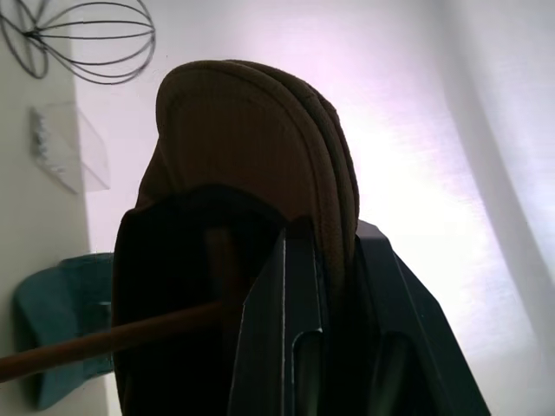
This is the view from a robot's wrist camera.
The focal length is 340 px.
**Question:** From where this photo was taken, how far away is point (x=37, y=158) in inches?
**Answer:** It's about 19.0 inches away.

**Question:** For this image, determine the depth of point (x=246, y=316). Measure in inches.
**Answer:** It's about 2.5 inches away.

**Question:** Guess how far point (x=212, y=94) is from the lens. Measure in inches.
**Answer:** I'd say 4.3 inches.

**Question:** Give me the range from the camera to point (x=83, y=210). Measure in inches.
**Answer:** 24.5 inches or so.

**Question:** So how far away from us is point (x=300, y=154) in this picture in inches?
**Answer:** Roughly 3.0 inches from the viewpoint.

**Question:** If I'm looking through this camera, how far away is point (x=254, y=291) in inches?
**Answer:** Maybe 2.6 inches.

